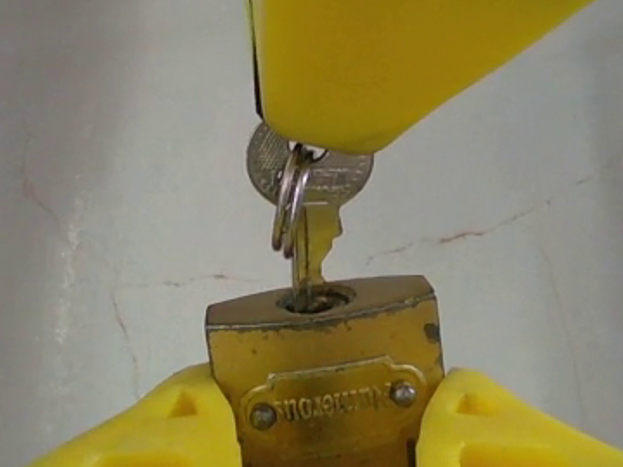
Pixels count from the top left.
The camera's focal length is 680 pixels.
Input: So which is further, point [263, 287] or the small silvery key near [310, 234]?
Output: It's point [263, 287].
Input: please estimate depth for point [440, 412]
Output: 3.2 inches from the camera.
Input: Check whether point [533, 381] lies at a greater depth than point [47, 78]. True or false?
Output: false
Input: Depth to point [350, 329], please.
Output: It's 3.3 inches away.
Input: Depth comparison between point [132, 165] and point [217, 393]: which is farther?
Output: It would be point [132, 165].
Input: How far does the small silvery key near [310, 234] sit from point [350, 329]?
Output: About 0.5 inches.
